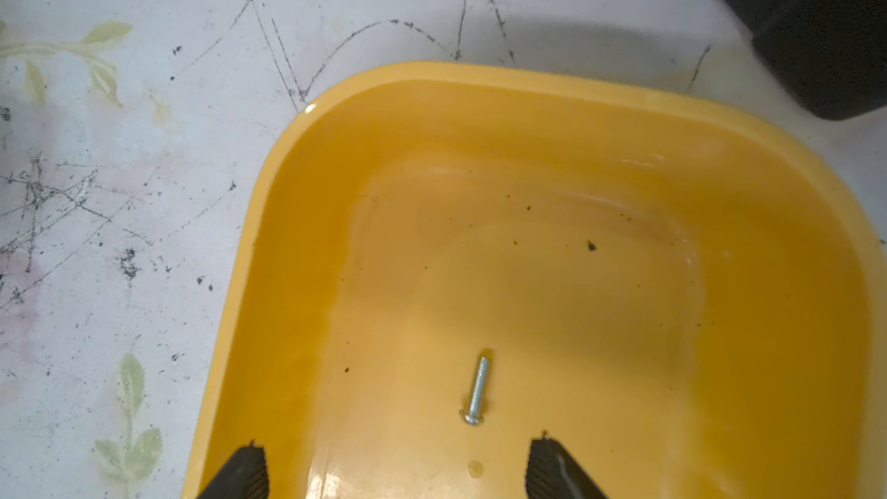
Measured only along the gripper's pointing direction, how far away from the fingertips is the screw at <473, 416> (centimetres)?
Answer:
Looks like 6.0 centimetres.
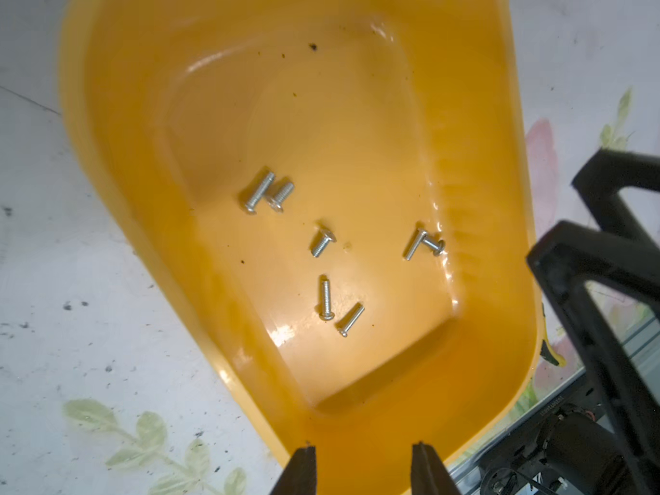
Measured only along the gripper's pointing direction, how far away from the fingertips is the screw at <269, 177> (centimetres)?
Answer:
Looks like 11.0 centimetres.
